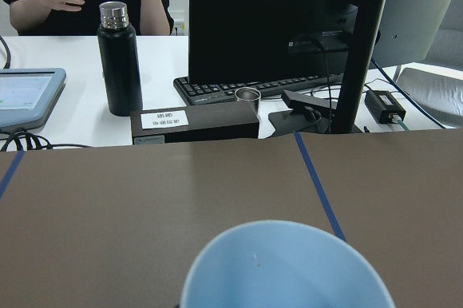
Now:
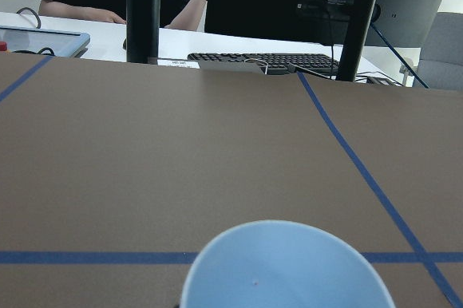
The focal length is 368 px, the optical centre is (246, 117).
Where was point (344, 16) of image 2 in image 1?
[341, 44]
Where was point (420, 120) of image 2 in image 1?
[428, 192]
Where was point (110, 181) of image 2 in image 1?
out of view
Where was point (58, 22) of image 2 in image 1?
[30, 45]
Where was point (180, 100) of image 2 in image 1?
[169, 208]
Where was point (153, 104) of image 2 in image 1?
[140, 225]
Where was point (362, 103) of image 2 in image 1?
[365, 173]
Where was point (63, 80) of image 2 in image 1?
[39, 196]
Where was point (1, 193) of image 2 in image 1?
out of view
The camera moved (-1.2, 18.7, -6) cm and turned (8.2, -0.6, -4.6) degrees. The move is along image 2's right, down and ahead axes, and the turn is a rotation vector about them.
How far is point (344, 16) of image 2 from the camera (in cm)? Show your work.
Same point in image 1: (341, 44)
Lens distortion: small
With the camera's turn undone = (341, 44) rotated by (-8.2, 0.6, 4.6) degrees = (347, 105)
Parallax in y = 105 − 16 = 89 px
Pixels from centre = 105 − 117 = -12 px
Depth = (focal length × move down − pixels from centre × move ahead) / parallax = (368 × 18.7 − (-12) × (-6)) / 89 = (6881.6 − 72) / 89 = 6809.6 / 89 = 76.5 cm
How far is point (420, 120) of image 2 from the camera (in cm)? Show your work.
Same point in image 1: (428, 192)
Lens distortion: small
With the camera's turn undone = (428, 192) rotated by (-8.2, 0.6, 4.6) degrees = (432, 265)
Parallax in y = 265 − 120 = 145 px
Pixels from centre = 265 − 117 = 148 px
Depth = (focal length × move down − pixels from centre × move ahead) / parallax = (368 × 18.7 − 148 × (-6)) / 145 = (6881.6 − (-888)) / 145 = 7769.6 / 145 = 53.6 cm
